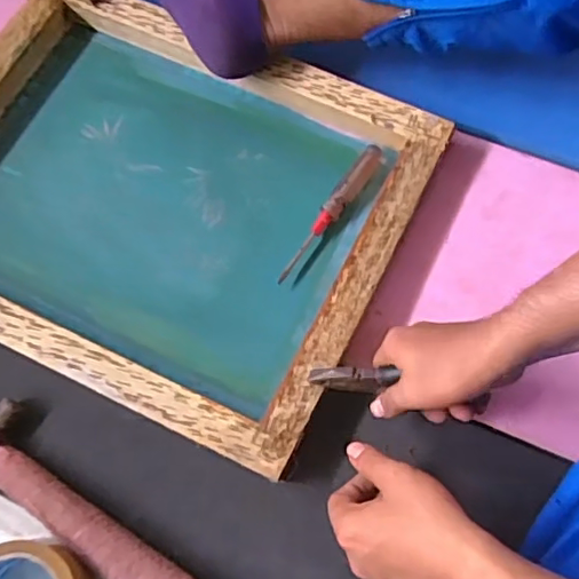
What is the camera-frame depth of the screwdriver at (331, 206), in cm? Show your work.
Edges: (381, 149), (278, 282)
Actual span across the line of sight ≈ 16.5 cm
Apparent span = √((381 - 278)² + (282 - 149)²) = 168 px
Focal length ≈ 650 px
Depth = focal length × actual span / apparent span = 650 × 16.5 / 168 = 63.8 cm
